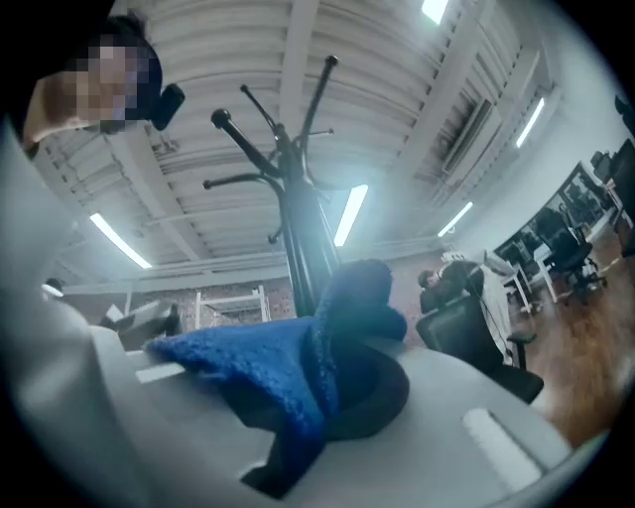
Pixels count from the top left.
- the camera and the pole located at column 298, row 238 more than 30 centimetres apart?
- No.
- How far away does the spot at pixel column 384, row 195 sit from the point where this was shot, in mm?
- 2404 millimetres.
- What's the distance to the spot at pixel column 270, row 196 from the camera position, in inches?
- 80.9 inches.
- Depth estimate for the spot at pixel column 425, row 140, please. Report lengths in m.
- 1.467 metres.
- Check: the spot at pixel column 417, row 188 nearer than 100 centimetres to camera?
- No.
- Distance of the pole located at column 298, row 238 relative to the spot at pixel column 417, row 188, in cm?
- 332.4 centimetres.
